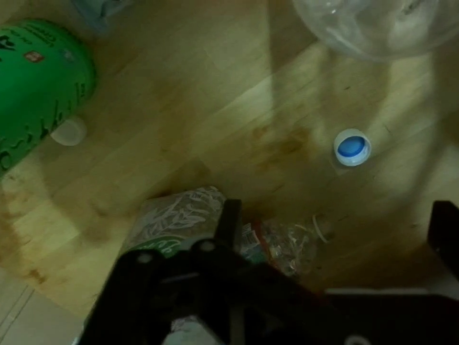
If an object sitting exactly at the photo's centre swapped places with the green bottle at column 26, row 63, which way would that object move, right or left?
Left
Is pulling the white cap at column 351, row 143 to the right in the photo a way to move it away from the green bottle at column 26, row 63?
Yes
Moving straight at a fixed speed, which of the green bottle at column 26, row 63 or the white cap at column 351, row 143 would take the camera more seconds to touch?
The white cap
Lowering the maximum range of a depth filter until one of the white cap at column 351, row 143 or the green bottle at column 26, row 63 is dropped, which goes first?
The white cap
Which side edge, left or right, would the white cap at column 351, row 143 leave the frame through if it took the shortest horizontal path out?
Right
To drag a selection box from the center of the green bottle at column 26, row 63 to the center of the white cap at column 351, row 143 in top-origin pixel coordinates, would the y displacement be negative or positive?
Positive
